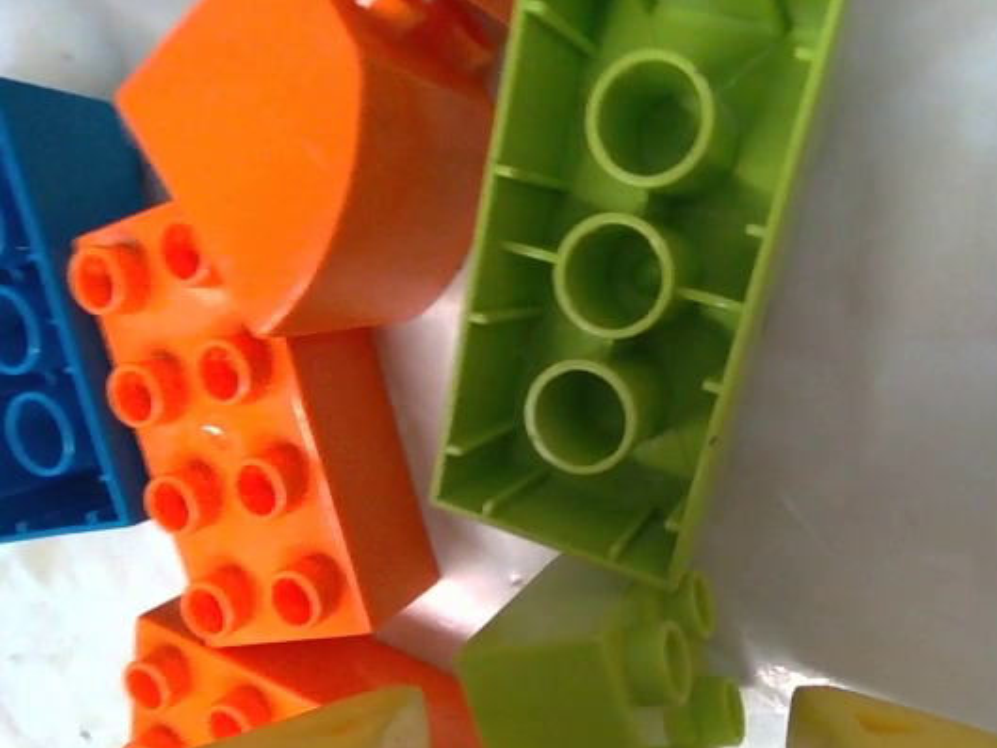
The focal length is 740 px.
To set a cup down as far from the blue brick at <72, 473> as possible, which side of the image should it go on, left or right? right
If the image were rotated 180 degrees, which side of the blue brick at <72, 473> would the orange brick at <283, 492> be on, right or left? left
